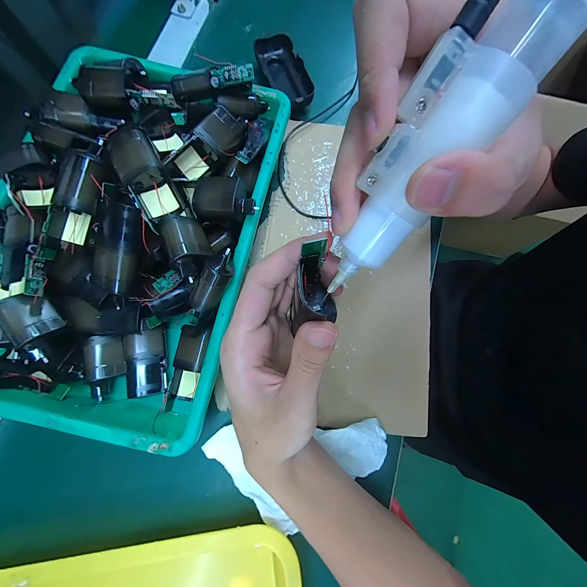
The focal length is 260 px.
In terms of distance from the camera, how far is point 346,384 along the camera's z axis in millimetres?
275

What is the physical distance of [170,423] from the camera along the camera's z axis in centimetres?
23.5

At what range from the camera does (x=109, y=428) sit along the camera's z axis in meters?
0.204

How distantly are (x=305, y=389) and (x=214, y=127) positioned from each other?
0.253 metres

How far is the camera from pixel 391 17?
83 mm

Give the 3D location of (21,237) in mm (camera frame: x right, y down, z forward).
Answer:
(-228, -47, 215)

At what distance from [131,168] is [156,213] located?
0.041 metres

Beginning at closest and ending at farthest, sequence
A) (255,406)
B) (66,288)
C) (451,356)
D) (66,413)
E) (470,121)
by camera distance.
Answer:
(470,121), (255,406), (66,413), (66,288), (451,356)

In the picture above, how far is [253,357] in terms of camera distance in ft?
0.462

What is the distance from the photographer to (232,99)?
26.8 cm

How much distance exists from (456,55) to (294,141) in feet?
0.936

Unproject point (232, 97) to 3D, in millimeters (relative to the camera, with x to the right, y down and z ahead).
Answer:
(-63, -203, 267)

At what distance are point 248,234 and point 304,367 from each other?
0.511 ft

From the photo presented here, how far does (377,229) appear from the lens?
11.0 cm

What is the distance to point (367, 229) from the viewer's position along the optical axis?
0.368ft

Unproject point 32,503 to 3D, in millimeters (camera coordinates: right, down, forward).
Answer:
(-253, 203, 249)

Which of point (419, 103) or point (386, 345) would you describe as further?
point (386, 345)

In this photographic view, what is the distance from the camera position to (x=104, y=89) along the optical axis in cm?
23.8

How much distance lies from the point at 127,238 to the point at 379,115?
0.204m

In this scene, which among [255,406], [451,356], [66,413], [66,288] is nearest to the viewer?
[255,406]

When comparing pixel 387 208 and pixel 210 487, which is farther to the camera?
pixel 210 487

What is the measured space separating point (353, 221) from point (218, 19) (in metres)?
0.480

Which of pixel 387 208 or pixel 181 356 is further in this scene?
pixel 181 356
